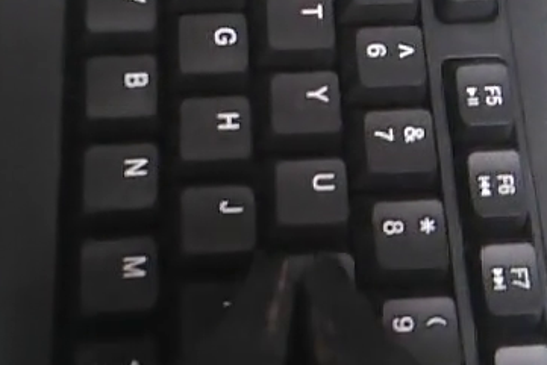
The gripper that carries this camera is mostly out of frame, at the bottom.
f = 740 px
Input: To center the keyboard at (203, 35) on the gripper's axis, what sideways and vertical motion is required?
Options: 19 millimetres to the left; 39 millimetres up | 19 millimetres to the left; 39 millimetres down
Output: 19 millimetres to the left; 39 millimetres up
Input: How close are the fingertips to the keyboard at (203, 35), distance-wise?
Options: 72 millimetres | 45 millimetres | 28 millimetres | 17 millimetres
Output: 72 millimetres
